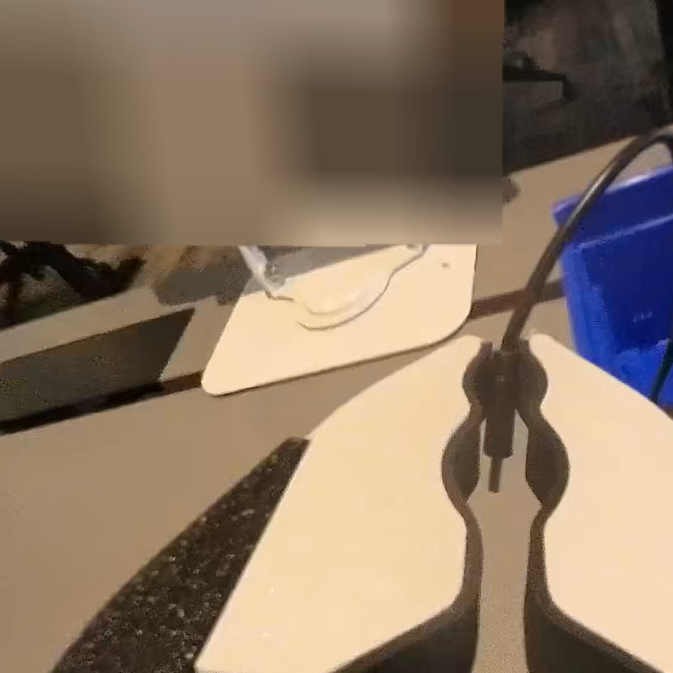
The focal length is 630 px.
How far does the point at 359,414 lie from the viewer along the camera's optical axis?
0.327ft

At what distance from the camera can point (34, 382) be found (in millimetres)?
692

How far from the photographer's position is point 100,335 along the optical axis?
0.699 meters

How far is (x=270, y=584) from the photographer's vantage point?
74 millimetres

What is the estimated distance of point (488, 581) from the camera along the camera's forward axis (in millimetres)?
285

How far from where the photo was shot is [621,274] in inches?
11.95

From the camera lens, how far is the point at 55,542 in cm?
48.7

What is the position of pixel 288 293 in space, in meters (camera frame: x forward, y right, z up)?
(0.560, -0.032, 0.034)

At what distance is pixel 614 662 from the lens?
0.058 m

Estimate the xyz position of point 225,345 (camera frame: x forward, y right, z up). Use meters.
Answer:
(0.558, -0.082, -0.010)

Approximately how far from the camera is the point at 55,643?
41.5 cm
